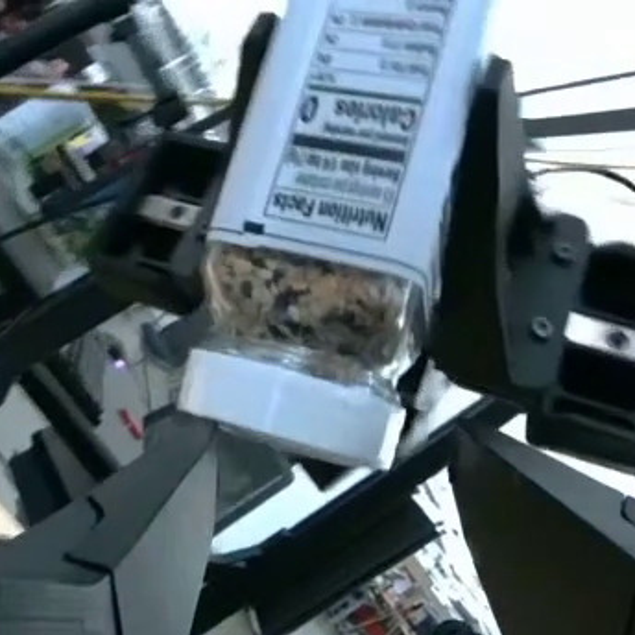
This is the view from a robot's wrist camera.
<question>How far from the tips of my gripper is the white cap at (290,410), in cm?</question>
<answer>1.1cm.</answer>
